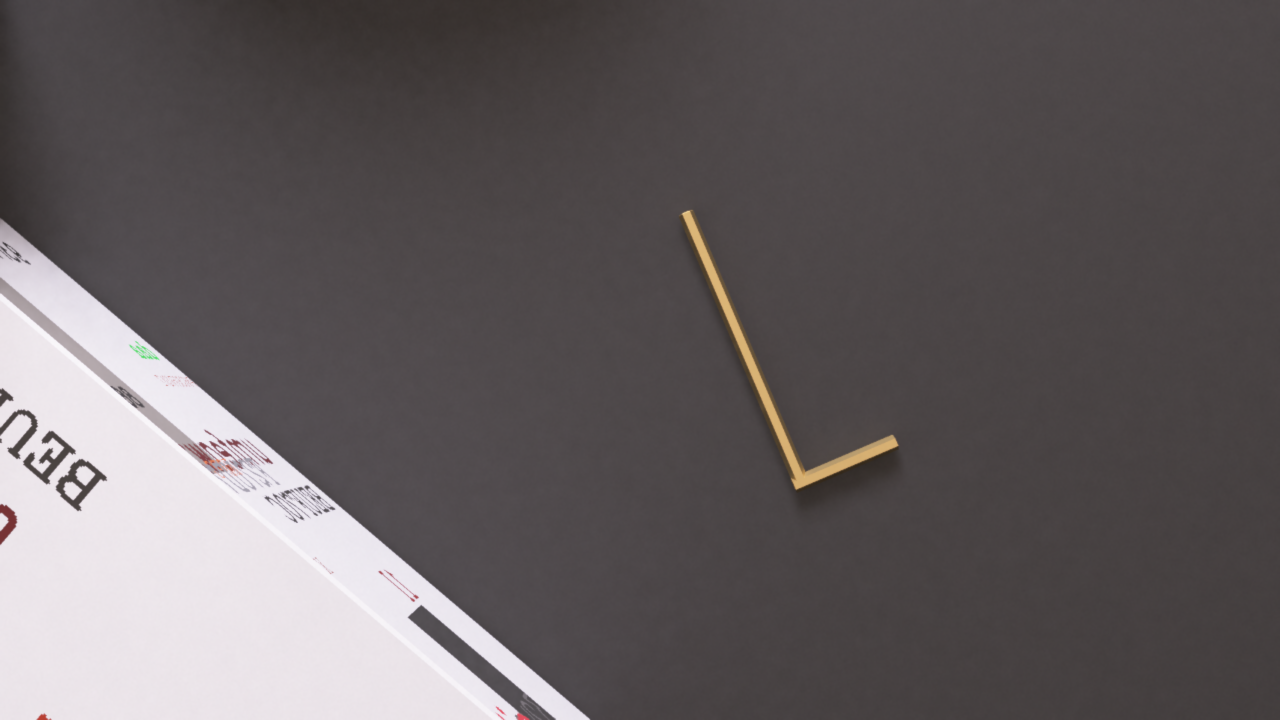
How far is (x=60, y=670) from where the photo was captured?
0.351 m

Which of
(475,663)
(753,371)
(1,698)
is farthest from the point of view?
(753,371)

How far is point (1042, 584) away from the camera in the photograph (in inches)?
16.82

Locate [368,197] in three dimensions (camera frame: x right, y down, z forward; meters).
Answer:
(-0.061, -0.036, 0.429)

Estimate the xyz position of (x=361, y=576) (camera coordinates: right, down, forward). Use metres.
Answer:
(-0.054, 0.042, 0.373)

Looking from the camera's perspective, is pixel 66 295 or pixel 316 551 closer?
pixel 316 551

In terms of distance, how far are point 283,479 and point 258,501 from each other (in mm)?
41

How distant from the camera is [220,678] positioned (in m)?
0.351

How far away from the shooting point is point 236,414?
42.8cm

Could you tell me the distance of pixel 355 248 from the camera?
1.407 feet

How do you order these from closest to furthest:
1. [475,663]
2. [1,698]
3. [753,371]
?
[1,698]
[475,663]
[753,371]

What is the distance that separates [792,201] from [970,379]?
0.056 meters

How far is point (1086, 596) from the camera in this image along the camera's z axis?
1.401 feet

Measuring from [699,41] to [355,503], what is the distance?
12.9 centimetres

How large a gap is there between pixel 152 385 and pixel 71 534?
4.4cm

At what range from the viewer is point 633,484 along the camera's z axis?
0.428 m

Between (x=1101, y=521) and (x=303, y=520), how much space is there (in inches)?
6.96

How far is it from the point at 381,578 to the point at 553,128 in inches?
4.34

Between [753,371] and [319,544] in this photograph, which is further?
[753,371]

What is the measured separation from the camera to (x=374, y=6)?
43.0 cm

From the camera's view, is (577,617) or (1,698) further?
(577,617)

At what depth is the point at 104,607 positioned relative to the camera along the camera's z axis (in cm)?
35.1

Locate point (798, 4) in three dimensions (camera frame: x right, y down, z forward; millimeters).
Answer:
(36, -80, 430)
